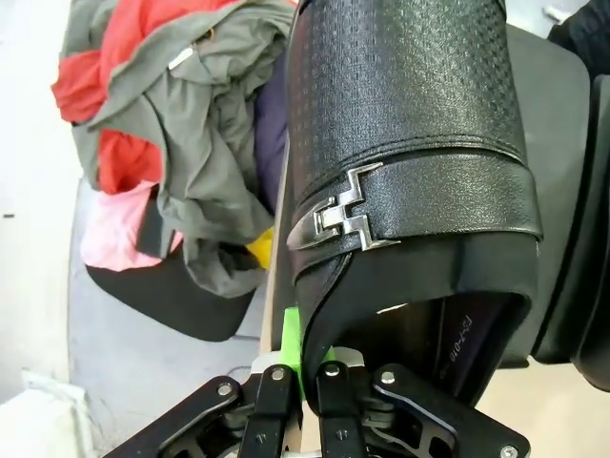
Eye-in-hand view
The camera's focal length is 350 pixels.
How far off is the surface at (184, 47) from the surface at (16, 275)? 156.2cm
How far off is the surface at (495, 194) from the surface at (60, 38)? 204.2cm
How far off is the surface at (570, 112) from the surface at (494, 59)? 17.3cm
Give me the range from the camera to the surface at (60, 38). Roughly 125.3cm from the viewpoint.
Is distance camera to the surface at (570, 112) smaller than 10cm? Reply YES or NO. NO
